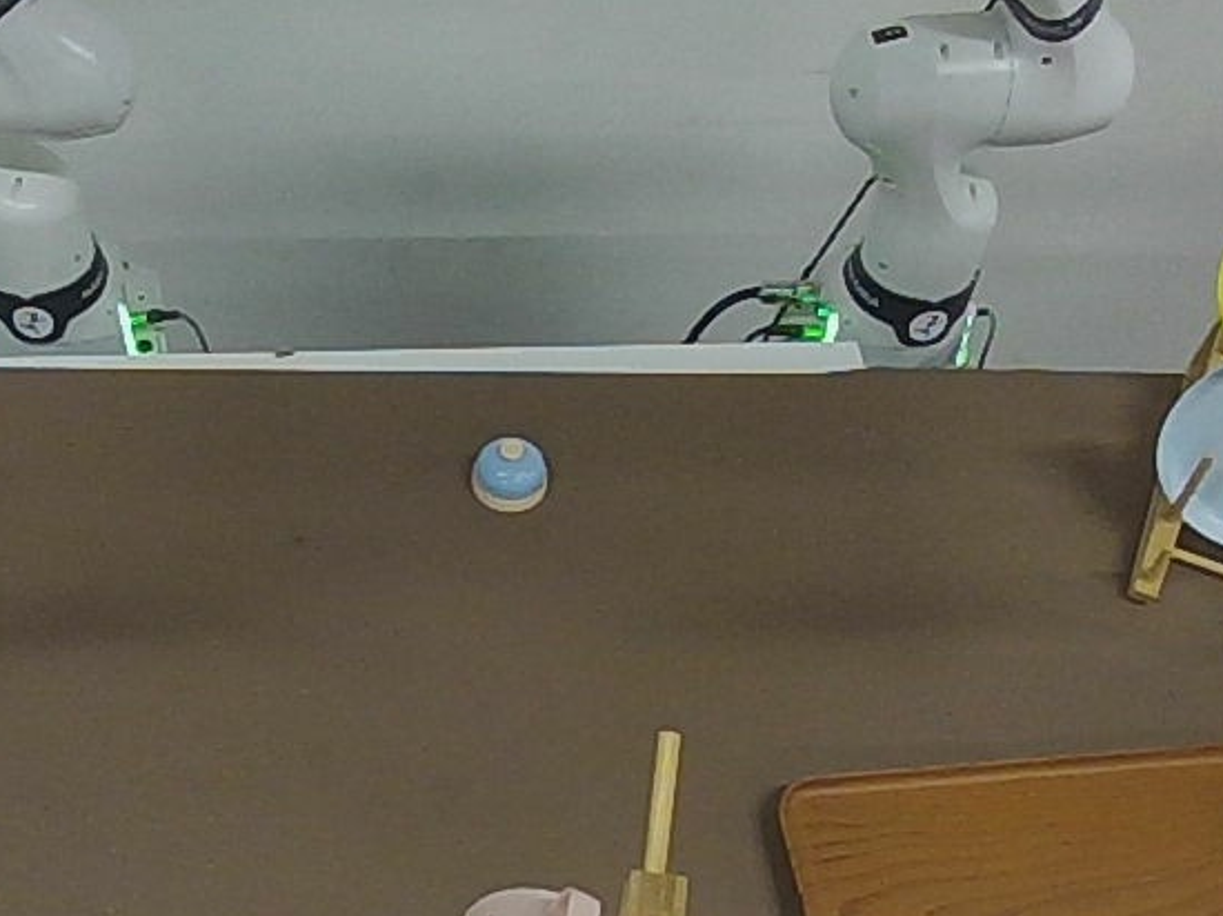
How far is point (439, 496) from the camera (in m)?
1.16
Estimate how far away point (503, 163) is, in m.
1.78
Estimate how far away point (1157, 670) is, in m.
1.06
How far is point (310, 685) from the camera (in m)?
1.05
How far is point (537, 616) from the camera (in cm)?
109.2
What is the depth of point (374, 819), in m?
0.98
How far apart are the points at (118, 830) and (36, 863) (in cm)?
6.0
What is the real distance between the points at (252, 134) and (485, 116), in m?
0.30
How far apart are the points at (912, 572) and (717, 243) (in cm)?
93.5
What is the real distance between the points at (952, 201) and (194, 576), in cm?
73.1
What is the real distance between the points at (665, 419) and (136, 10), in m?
0.86
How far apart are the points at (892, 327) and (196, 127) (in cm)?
92.7
